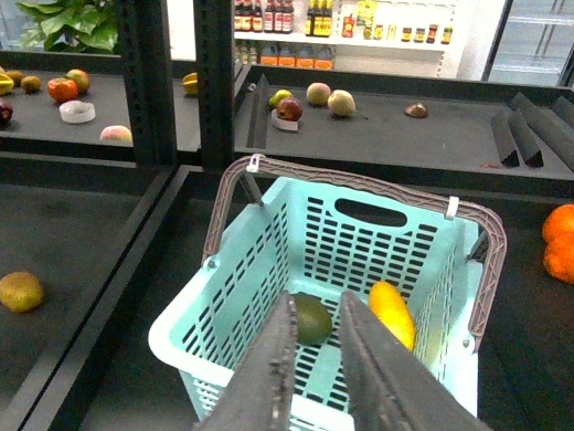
Point to the basket.
370,237
Are the camera and the surface at 166,18 more than 50cm apart?
yes
Give a pixel on a brownish fruit, and its distance along the optical axis in centimetres.
21,292, 64.4cm
depth from camera for the surface at 265,272
Answer in centimetres.
The surface at 265,272 sits about 62.8cm away.
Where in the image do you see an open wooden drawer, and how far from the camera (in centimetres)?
No open wooden drawer in view, so I can't say.
